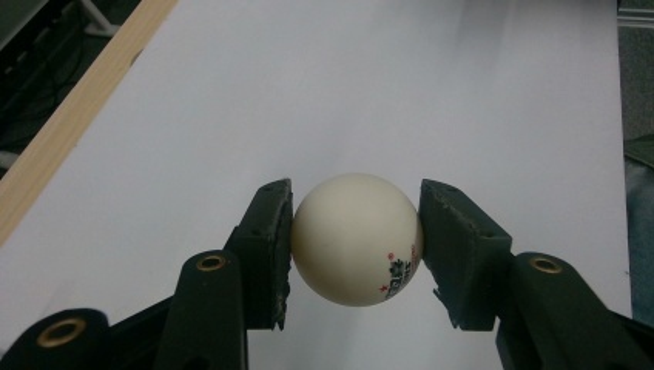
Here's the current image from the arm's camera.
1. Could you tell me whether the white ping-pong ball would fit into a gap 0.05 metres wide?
yes
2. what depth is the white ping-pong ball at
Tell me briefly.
Close to 0.076 metres.
